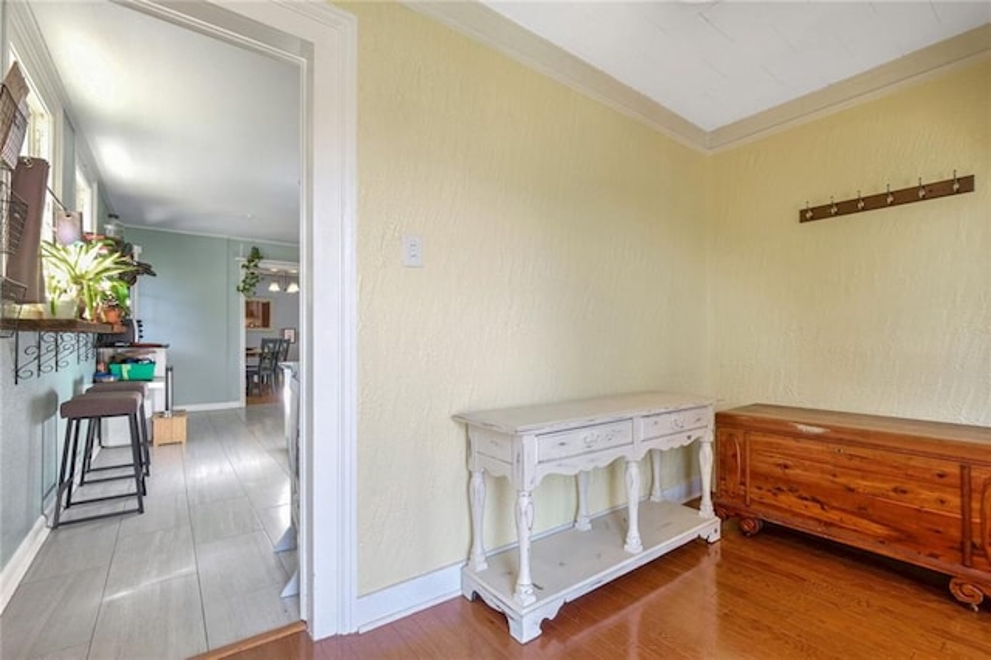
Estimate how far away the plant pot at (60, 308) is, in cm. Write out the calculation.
Edges: (47, 308), (77, 308)
Actual size ~ 16.3 cm
Apparent size = 77 - 47 = 30 px
Focal length ~ 450 px
Distance = focal length * actual size / apparent size = 450 * 16.3 / 30 = 244.5 cm
